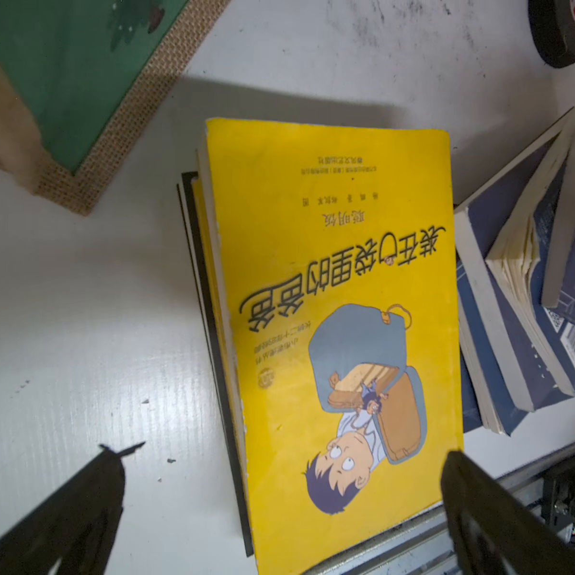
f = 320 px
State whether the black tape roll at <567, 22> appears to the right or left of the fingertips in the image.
right
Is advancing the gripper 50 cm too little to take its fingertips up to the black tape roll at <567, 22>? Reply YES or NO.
NO
